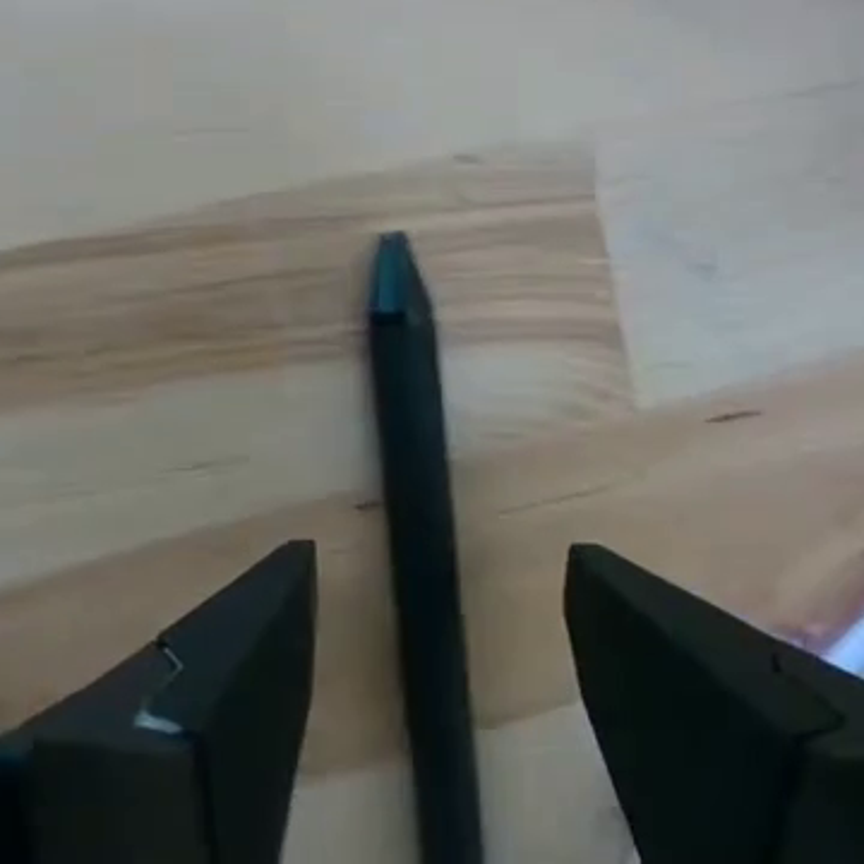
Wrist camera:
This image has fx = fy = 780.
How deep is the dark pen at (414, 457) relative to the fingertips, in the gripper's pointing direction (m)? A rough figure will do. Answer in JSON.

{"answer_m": 0.01}

